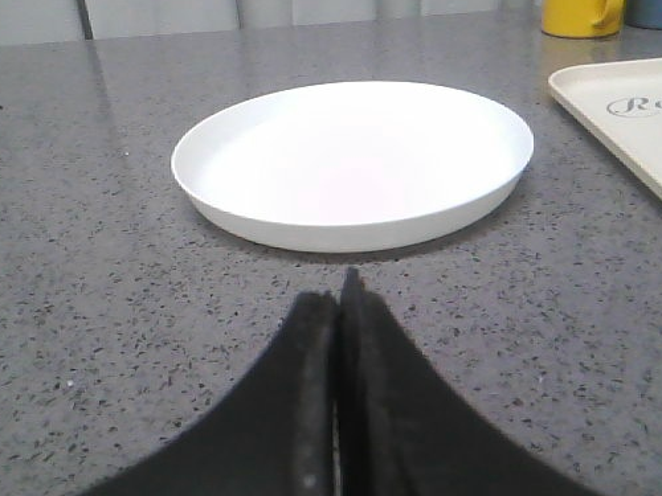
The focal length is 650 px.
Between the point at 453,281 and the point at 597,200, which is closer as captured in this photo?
the point at 453,281

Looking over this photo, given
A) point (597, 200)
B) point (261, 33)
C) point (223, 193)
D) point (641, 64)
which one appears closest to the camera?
point (597, 200)

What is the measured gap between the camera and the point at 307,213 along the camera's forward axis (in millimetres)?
309

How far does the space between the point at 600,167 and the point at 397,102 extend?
13.0 cm

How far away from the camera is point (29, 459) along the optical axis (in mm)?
197

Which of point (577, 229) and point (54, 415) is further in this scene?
point (577, 229)

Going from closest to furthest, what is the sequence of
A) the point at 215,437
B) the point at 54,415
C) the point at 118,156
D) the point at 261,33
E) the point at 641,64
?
the point at 215,437 < the point at 54,415 < the point at 118,156 < the point at 641,64 < the point at 261,33

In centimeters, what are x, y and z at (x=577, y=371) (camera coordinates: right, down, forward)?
(7.8, 3.9, 21.0)

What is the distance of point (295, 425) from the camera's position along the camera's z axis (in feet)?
0.248

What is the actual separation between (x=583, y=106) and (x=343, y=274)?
0.229 metres

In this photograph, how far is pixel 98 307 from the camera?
259 mm

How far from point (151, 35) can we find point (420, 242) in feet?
1.625

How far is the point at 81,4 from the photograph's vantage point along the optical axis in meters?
0.660

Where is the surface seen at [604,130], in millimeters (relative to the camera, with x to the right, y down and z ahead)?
(145, -62, 339)

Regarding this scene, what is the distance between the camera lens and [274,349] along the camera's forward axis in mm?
97

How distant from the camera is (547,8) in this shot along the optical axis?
0.561 meters

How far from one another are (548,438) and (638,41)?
45.6cm

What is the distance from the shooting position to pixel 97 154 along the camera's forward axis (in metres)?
0.395

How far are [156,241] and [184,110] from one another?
184mm

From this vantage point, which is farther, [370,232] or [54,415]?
[370,232]

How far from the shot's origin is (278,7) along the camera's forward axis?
668 mm

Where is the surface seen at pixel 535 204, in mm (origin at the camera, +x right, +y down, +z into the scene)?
(97, -21, 305)

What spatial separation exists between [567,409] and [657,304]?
0.219ft
